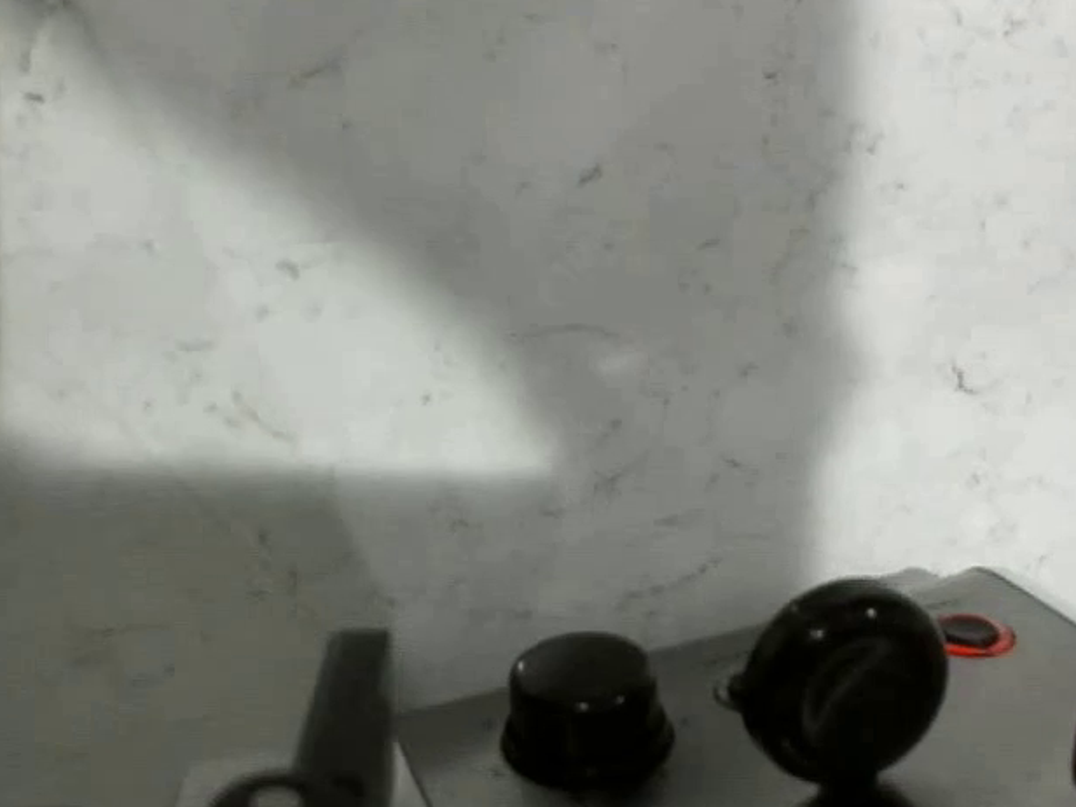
Estimate the distance that separates the round black lever knob near (844, 685) and the black dial near (587, 713). Reply in plain English.
Approximately 42 mm.
gripper aperture needed for the black dial near (587, 713)? Reply in plain English.
My estimate is 27 mm.
